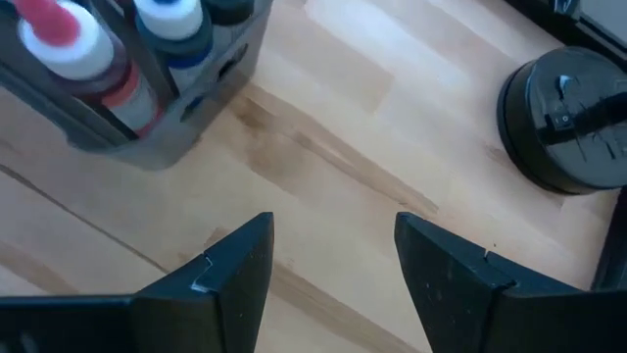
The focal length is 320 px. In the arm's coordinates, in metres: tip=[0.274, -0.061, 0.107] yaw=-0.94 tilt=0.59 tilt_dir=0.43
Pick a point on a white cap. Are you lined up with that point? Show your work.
White cap: pixel (170, 18)
Spot straight below the gripper: (305, 238)
Offset right in the picture ≈ -0.072 m
Offset up in the picture ≈ 0.093 m
Picture right, in the arm's axes = (cos(yaw), sin(yaw)) = (cos(-0.94), sin(-0.94)) = (0.590, -0.808)
Picture up, in the arm's axes = (-sin(yaw), cos(yaw)) = (0.808, 0.590)
Move = offset right × picture right + offset up × picture up = -0.072 × (0.590, -0.808) + 0.093 × (0.808, 0.590) = (0.033, 0.113) m
Goal = tip + move = (0.274, -0.061) + (0.033, 0.113) = (0.307, 0.052) m
Distance to move = √(0.033² + 0.113²) = 0.118 m
Lined up (within 0.02 m)? 0.118 ≥ 0.02, so no
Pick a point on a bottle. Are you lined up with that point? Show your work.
Bottle: pixel (66, 39)
Spot straight below the gripper: (305, 238)
Offset right in the picture ≈ -0.107 m
Offset up in the picture ≈ 0.073 m
Picture right, in the arm's axes = (cos(yaw), sin(yaw)) = (cos(-0.94), sin(-0.94)) = (0.590, -0.808)
Picture up, in the arm's axes = (-sin(yaw), cos(yaw)) = (0.808, 0.590)
Move = offset right × picture right + offset up × picture up = -0.107 × (0.590, -0.808) + 0.073 × (0.808, 0.590) = (-0.004, 0.130) m
Goal = tip + move = (0.274, -0.061) + (-0.004, 0.130) = (0.270, 0.069) m
Distance to move = √((-0.004)² + 0.130²) = 0.130 m
Lined up (within 0.02 m)? 0.130 ≥ 0.02, so no
